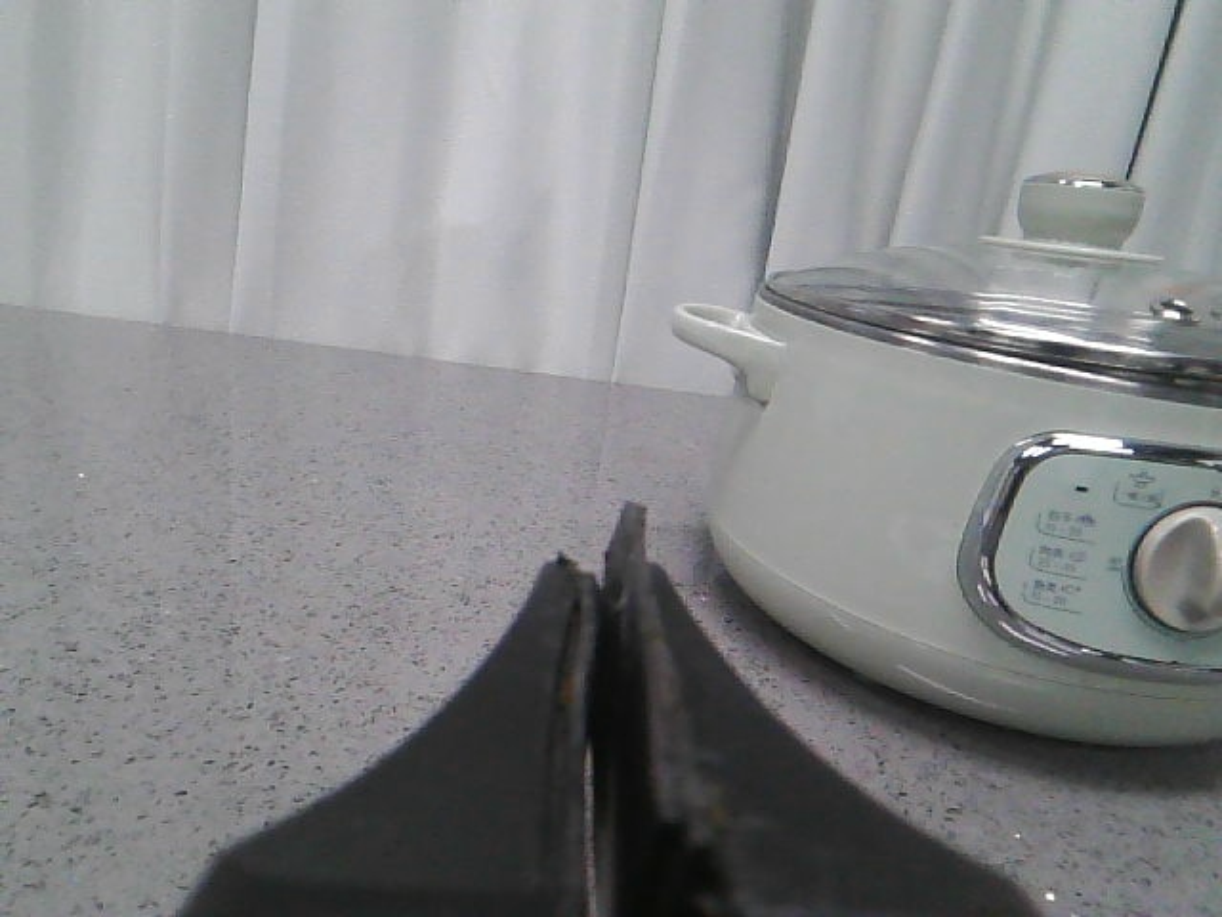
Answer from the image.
Judging by the image, how wide do you think the round knob at (1079, 207) is?
[A] 167 mm
[B] 91 mm
[C] 49 mm
[D] 27 mm
D
Give an estimate of the distance between the pot at (957, 518) and the round knob at (1079, 207).
[A] 247 mm
[B] 147 mm
B
Which lies at the greater depth: the pot at (957, 518) or the round knob at (1079, 207)?
[A] the round knob
[B] the pot
A
